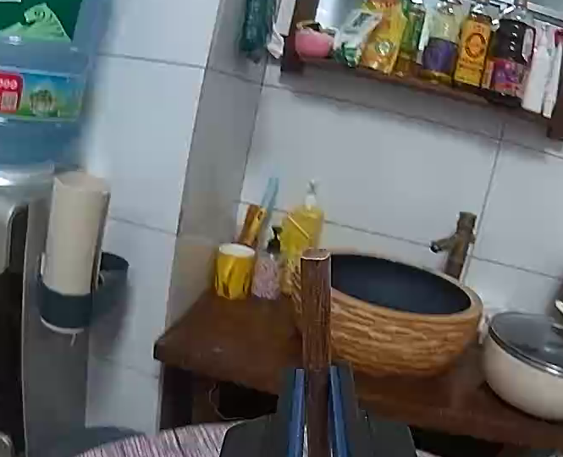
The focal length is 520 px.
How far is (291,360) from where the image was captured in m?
0.909

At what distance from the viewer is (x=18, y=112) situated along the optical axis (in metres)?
0.690

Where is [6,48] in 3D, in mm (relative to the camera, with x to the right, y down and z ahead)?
(-405, -263, 651)

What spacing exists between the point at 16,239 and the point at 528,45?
41.65 inches

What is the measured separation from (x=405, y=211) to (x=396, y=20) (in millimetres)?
447

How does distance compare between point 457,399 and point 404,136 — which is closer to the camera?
point 457,399

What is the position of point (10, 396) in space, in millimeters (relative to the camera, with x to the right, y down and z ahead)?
(-453, 272, 745)

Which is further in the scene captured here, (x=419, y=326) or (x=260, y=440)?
(x=419, y=326)

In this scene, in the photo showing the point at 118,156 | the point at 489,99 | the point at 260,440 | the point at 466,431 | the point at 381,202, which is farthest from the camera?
the point at 381,202

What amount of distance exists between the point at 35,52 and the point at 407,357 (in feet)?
2.539

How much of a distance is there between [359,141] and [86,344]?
0.758m

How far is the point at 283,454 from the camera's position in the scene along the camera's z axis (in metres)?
0.085

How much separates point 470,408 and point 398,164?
1.955 ft

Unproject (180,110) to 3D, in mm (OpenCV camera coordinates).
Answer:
(-173, -202, 863)

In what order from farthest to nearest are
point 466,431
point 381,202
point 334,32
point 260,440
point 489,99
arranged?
point 381,202, point 334,32, point 489,99, point 466,431, point 260,440

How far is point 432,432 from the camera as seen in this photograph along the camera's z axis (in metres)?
0.854

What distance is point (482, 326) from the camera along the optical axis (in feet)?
3.720

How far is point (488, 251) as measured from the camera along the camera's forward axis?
1194mm

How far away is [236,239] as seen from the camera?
1284 millimetres

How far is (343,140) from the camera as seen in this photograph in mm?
1212

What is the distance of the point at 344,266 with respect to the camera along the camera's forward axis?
112.9 centimetres

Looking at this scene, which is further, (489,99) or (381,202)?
(381,202)

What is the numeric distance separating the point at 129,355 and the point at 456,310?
2.188 ft
